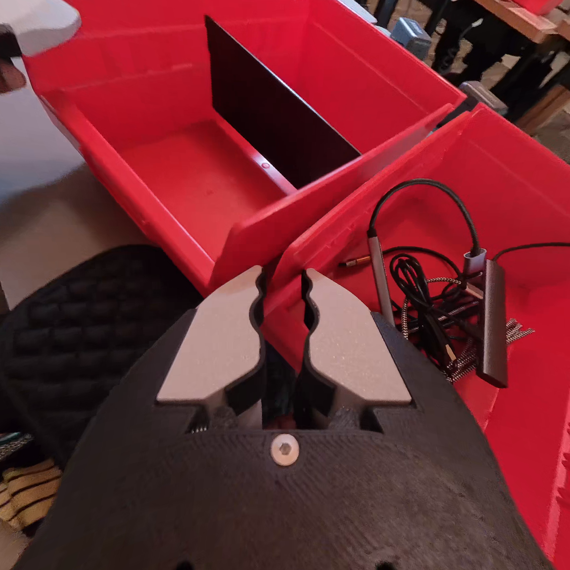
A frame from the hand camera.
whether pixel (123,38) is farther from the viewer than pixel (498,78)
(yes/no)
no
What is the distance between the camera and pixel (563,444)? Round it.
It's 0.15 m away.
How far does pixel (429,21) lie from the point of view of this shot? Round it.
Its depth is about 1.08 m.
